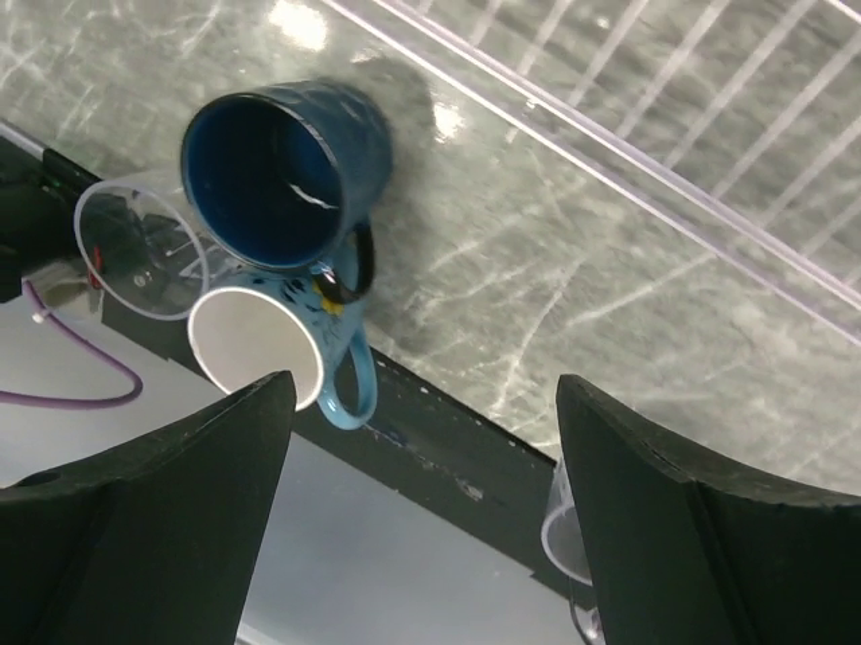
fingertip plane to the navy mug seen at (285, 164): 20.4 cm
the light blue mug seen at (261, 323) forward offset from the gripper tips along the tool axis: 11.1 cm
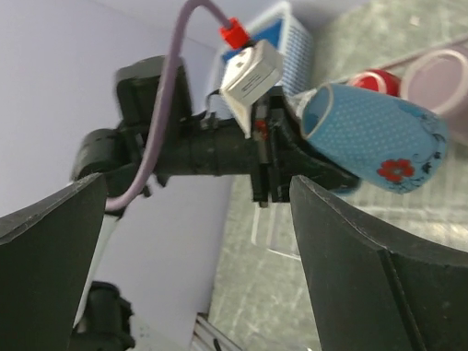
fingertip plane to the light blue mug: 11.1 cm
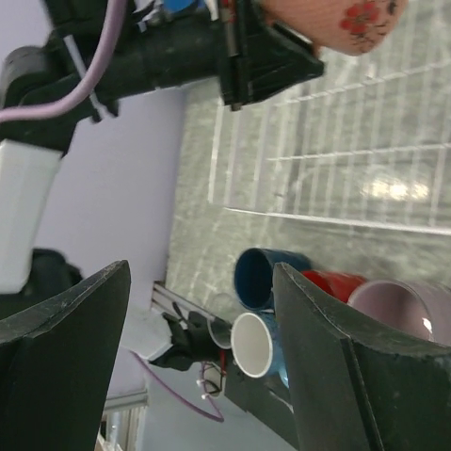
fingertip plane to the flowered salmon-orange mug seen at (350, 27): 21.9 cm
